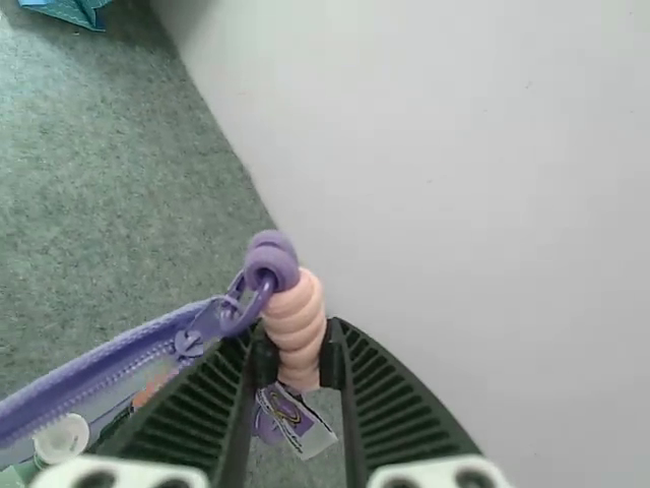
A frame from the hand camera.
Prompt: Point x=499, y=167: more than 600 mm from the lens or not?
Response: No.

Prompt: What's the camera's distance to point x=282, y=198?
Response: 514 mm.

Prompt: Distance from point x=191, y=238 to point x=499, y=167?
Response: 284 mm.

Prompt: Tell me the distance from the camera to point x=124, y=111.
Response: 453 mm.

